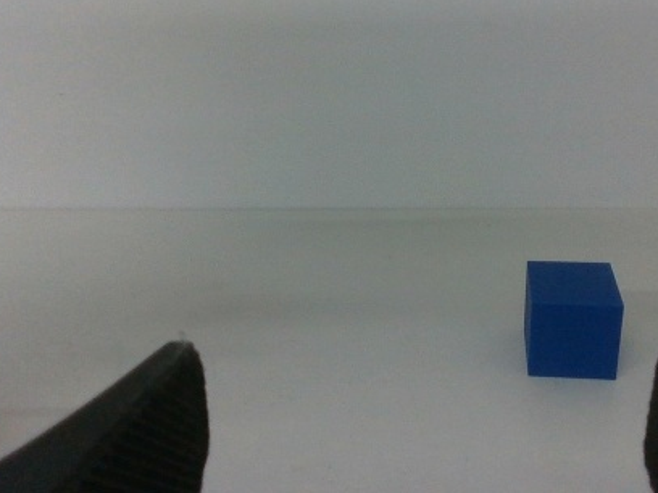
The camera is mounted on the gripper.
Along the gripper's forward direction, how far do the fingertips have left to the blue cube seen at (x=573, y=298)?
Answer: About 0.271 m.
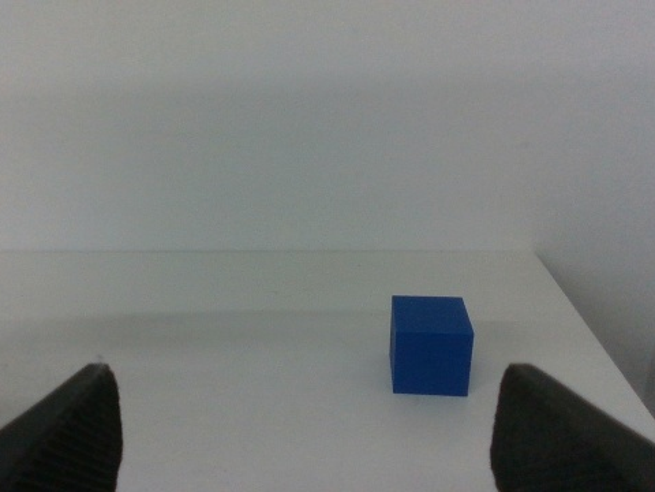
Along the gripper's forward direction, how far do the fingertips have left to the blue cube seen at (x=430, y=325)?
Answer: About 0.273 m.
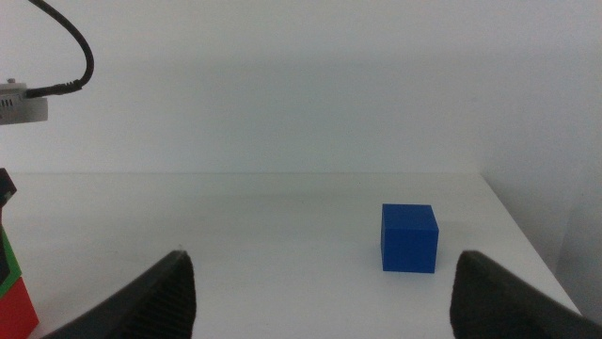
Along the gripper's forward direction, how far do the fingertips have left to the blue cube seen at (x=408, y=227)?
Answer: About 0.269 m.
